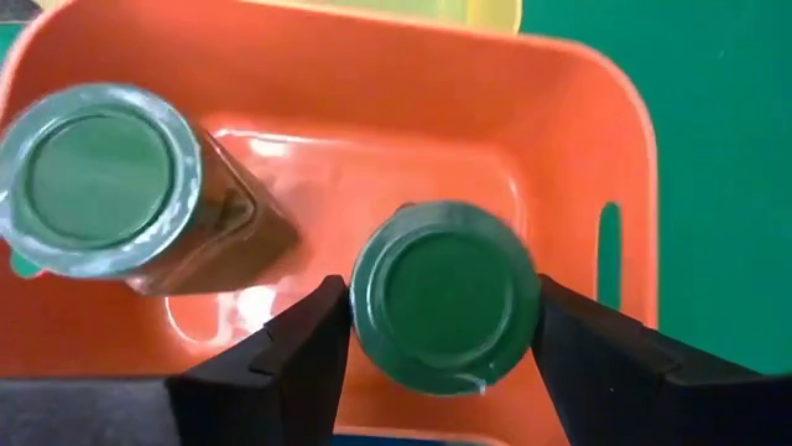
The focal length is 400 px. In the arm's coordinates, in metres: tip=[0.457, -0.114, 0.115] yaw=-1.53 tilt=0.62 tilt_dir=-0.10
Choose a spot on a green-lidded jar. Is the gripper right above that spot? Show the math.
Green-lidded jar: pixel (442, 295)
Spot straight below the gripper: (436, 296)
Offset right in the image ≈ -0.003 m
Offset up in the image ≈ -0.002 m
Image right, in the arm's axes = (cos(yaw), sin(yaw)) = (cos(-1.53), sin(-1.53)) = (0.041, -0.999)
Image up, in the arm's axes = (-sin(yaw), cos(yaw)) = (0.999, 0.041)
Move = offset right × image right + offset up × image up = -0.003 × (0.041, -0.999) + (-0.002) × (0.999, 0.041) = (-0.002, 0.003) m
New position = tip + move = (0.457, -0.114) + (-0.002, 0.003) = (0.455, -0.111) m
Distance to move = √((-0.002)² + 0.003²) = 0.004 m
Lined up (within 0.02 m)? 0.004 < 0.02, so yes
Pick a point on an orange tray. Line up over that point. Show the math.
Orange tray: pixel (594, 136)
Spot straight below the gripper: (436, 296)
Offset right in the image ≈ 0.070 m
Offset up in the image ≈ 0.066 m
Image right, in the arm's axes = (cos(yaw), sin(yaw)) = (cos(-1.53), sin(-1.53)) = (0.041, -0.999)
Image up, in the arm's axes = (-sin(yaw), cos(yaw)) = (0.999, 0.041)
Move = offset right × image right + offset up × image up = 0.070 × (0.041, -0.999) + 0.066 × (0.999, 0.041) = (0.069, -0.067) m
New position = tip + move = (0.457, -0.114) + (0.069, -0.067) = (0.526, -0.181) m
Distance to move = √(0.069² + (-0.067)²) = 0.096 m
Lined up before the move (within 0.02 m)? 0.096 ≥ 0.02, so no
